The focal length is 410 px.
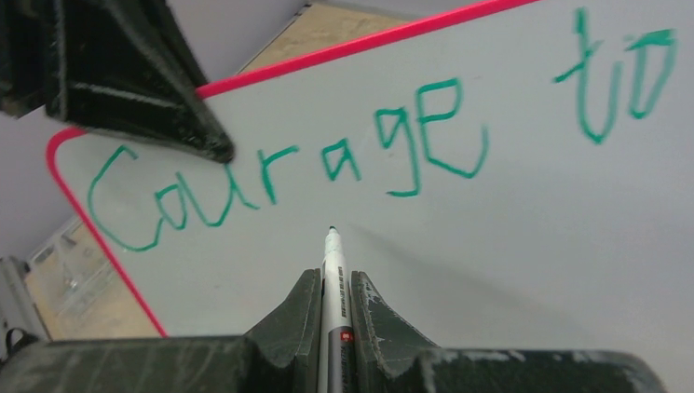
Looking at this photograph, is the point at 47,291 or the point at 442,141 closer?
the point at 442,141

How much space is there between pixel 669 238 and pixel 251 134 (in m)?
0.215

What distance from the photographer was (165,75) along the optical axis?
0.192 metres

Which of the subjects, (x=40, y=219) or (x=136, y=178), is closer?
(x=136, y=178)

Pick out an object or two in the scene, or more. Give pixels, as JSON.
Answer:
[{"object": "white marker", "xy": [331, 262]}]

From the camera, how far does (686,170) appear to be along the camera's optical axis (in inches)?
7.20

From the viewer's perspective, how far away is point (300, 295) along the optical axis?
0.109m

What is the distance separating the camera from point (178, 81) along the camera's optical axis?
7.72 inches

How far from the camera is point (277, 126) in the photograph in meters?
0.210

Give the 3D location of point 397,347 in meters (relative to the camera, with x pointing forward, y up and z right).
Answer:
(0.077, -0.029, 0.010)

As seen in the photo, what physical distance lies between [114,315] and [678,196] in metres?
0.585

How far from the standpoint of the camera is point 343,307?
4.03 inches

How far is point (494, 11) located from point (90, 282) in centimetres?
60.1

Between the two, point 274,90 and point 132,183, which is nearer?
point 274,90

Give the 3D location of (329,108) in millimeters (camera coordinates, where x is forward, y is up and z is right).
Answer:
(201, 43, -9)

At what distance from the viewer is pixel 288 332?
0.083 m

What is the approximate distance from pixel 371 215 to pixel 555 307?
0.387ft

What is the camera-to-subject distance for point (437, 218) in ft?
0.720
